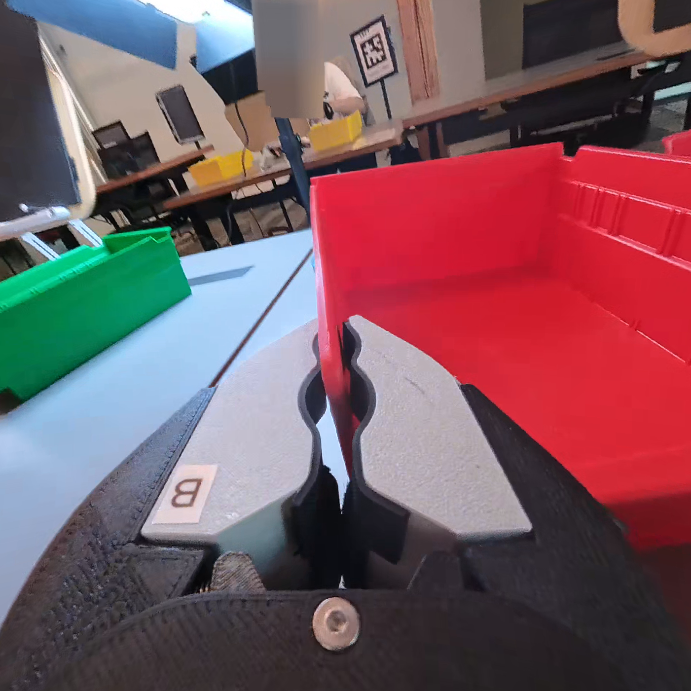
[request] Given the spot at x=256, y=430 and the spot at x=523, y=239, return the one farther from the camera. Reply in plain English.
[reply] The spot at x=523, y=239, by depth.
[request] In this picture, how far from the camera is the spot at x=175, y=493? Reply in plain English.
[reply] About 2.7 inches.
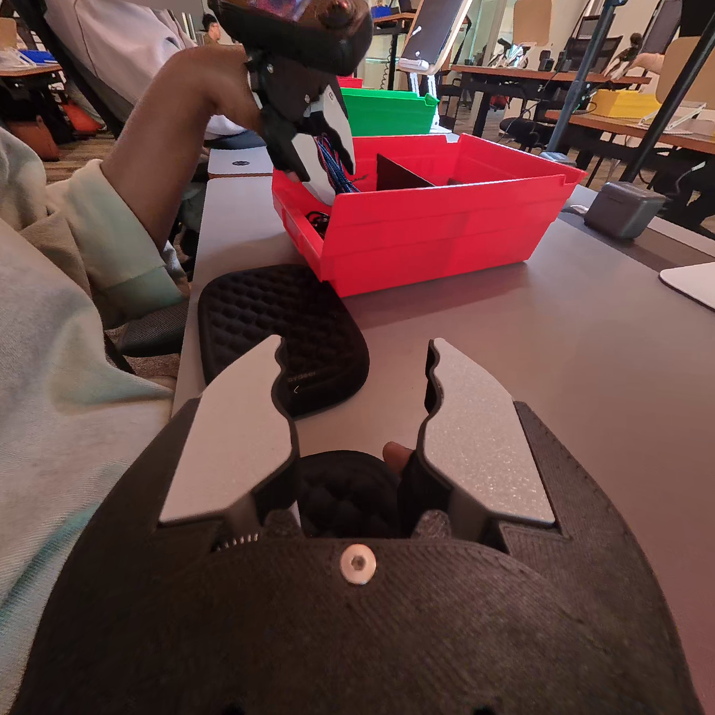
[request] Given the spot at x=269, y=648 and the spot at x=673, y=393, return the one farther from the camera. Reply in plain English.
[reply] The spot at x=673, y=393, by depth.
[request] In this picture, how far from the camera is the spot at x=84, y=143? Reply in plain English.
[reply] About 139.0 inches.
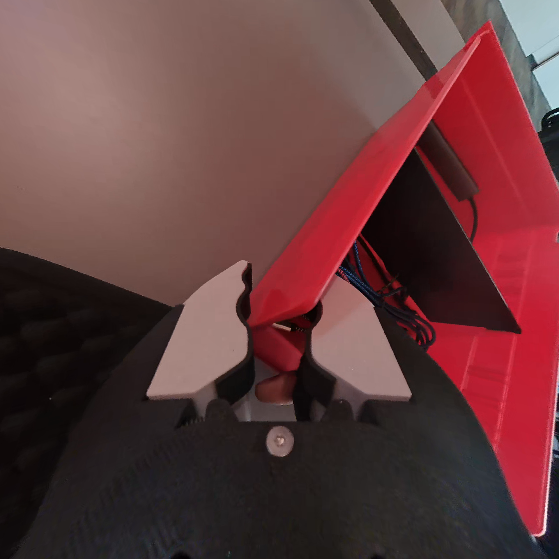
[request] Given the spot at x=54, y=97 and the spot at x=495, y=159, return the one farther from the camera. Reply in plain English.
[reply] The spot at x=495, y=159, by depth.
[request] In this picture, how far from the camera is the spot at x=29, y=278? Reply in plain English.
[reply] About 4.1 inches.
